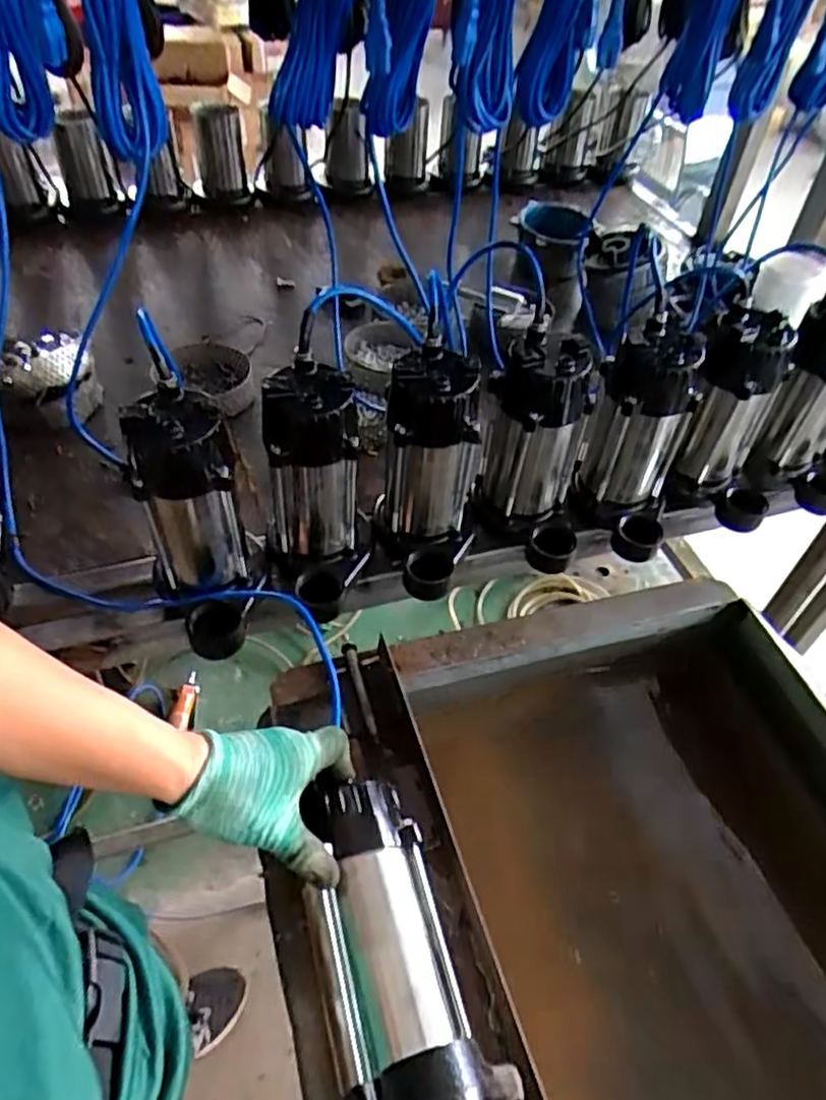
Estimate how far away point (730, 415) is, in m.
0.81
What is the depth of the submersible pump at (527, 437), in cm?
80.4
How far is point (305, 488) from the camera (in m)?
0.69
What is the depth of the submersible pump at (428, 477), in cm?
76.9
